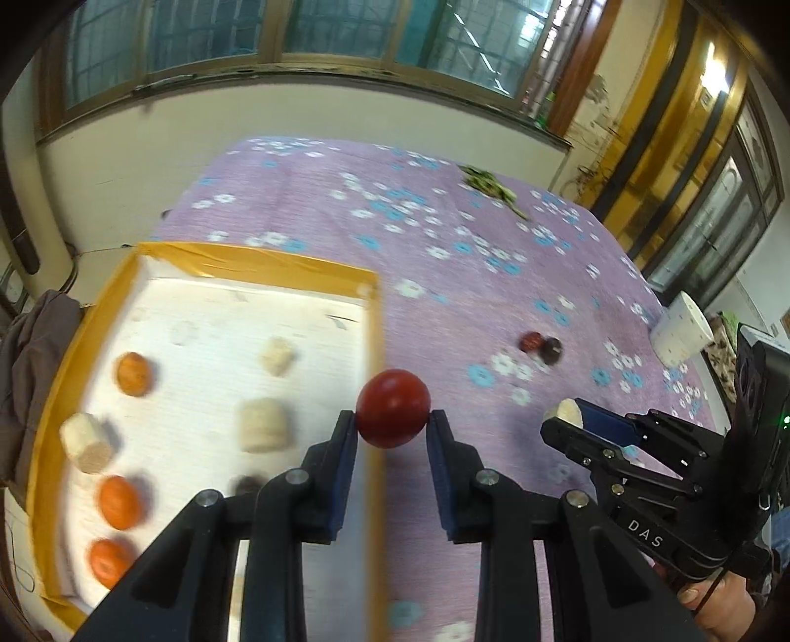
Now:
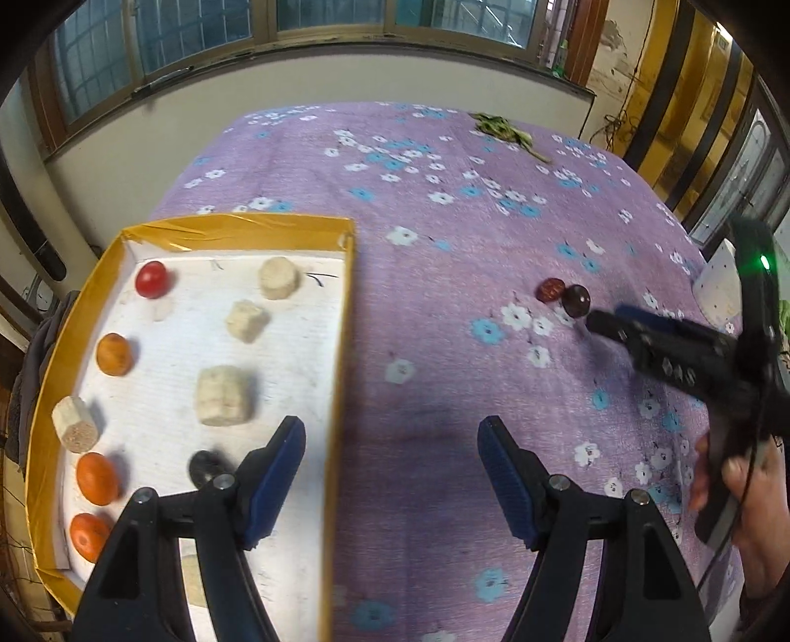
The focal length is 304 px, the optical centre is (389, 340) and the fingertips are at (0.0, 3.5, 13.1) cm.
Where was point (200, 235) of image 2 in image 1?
[222, 264]
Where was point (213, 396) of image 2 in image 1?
[259, 425]
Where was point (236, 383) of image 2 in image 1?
[279, 414]
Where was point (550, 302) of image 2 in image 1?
[530, 352]
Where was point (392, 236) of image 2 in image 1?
[400, 287]
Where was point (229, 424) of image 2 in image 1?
[268, 451]
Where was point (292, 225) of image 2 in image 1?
[317, 269]
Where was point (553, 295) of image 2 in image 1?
[532, 345]
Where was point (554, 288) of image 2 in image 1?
[534, 340]
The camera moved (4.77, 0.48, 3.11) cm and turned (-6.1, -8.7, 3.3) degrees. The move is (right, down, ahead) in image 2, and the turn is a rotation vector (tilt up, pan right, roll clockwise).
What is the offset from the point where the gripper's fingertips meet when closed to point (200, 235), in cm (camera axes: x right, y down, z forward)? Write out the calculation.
In image 1: (222, 264)
Lens distortion: too large to triangulate
Estimated depth ≈ 20.6 cm
Right of the camera ≈ -15.8 cm
Down from the camera ≈ -8.7 cm
Offset = (right, down, depth) - fingertips = (-15.8, -8.7, 20.6) - (0.0, 3.5, 13.1) = (-15.8, -12.2, 7.5) cm
Between the fingers? no
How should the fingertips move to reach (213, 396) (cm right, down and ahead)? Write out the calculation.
In image 1: (259, 425)
Lens distortion: too large to triangulate
Estimated depth ≈ 14.1 cm
Right of the camera ≈ -9.4 cm
Down from the camera ≈ 3.0 cm
Offset = (right, down, depth) - fingertips = (-9.4, 3.0, 14.1) - (0.0, 3.5, 13.1) = (-9.4, -0.5, 1.0) cm
Between the fingers? no
